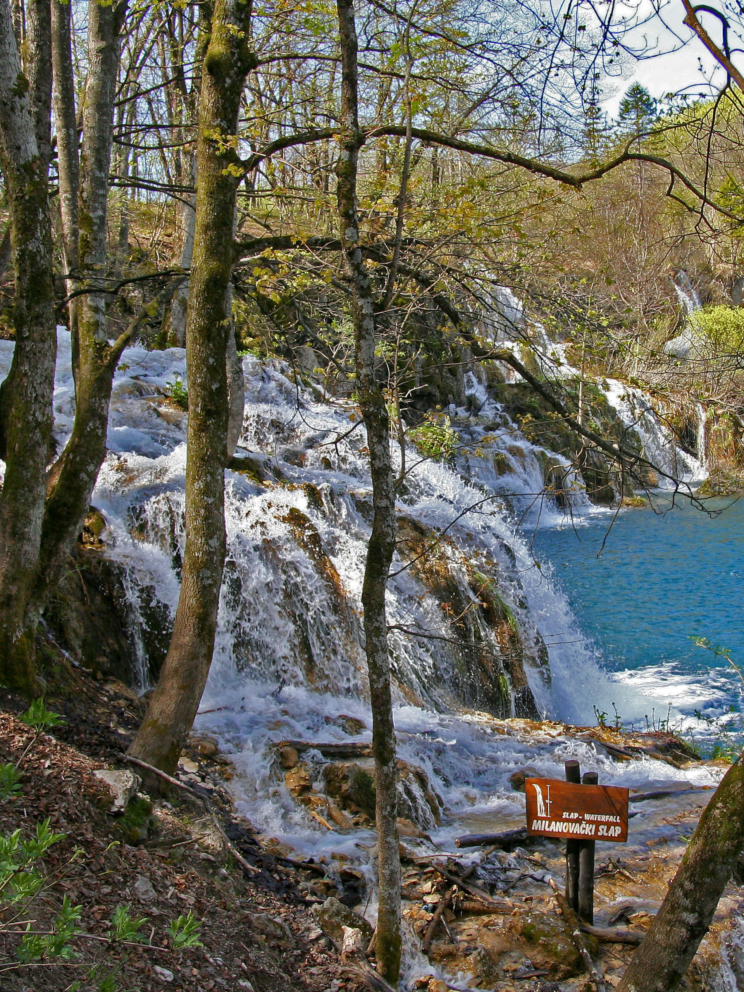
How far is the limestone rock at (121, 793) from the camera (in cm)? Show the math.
Opposite edges: (95, 777), (139, 777)
Physical span: about 22.3 cm
Span in pixels = 139 - 95 = 44 px
Focal length: about 890 px
Depth = focal length * physical span / span in pixels = 890 * 22.3 / 44 = 451.1 cm
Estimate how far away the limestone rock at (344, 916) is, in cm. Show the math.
Opposite edges: (314, 906), (367, 942)
Physical span: about 33.6 cm
Span in pixels = sqrt((367 - 314)^2 + (942 - 906)^2) = 64 px
Depth = focal length * physical span / span in pixels = 890 * 33.6 / 64 = 467.2 cm
